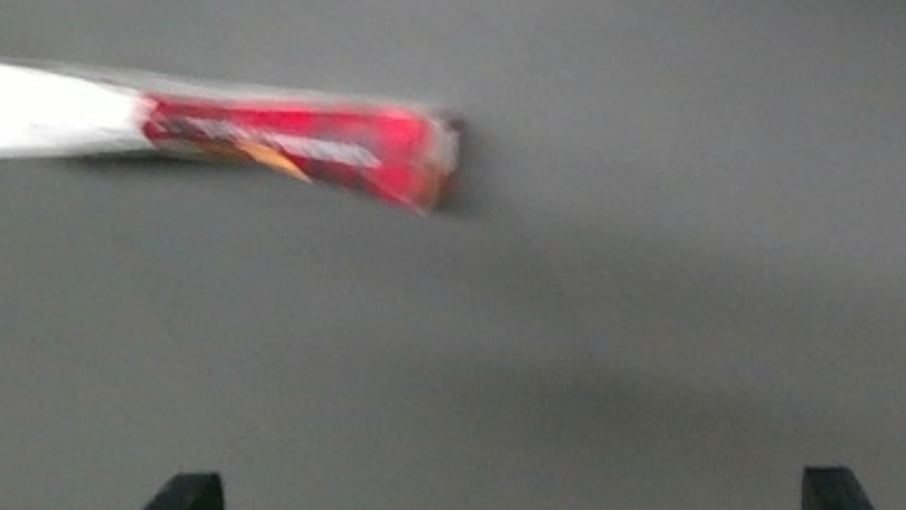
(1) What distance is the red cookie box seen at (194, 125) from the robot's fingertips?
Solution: 12.1 in
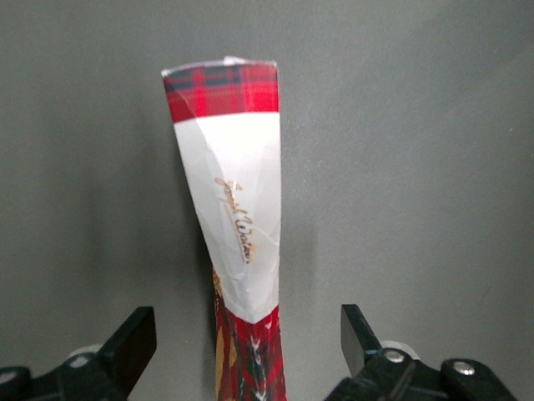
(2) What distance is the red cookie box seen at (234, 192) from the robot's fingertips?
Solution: 2.9 in
